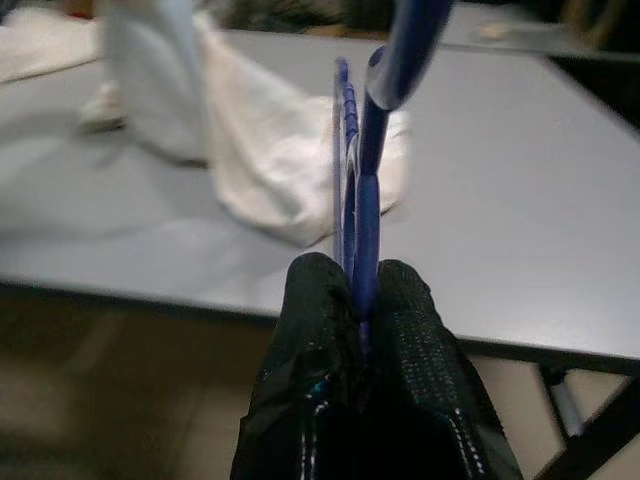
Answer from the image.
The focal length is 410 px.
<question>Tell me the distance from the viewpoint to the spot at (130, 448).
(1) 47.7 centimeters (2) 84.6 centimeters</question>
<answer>(2)</answer>
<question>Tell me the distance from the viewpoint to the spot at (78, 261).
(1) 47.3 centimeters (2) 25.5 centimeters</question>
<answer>(2)</answer>
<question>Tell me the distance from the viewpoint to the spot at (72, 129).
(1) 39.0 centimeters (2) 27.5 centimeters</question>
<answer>(1)</answer>
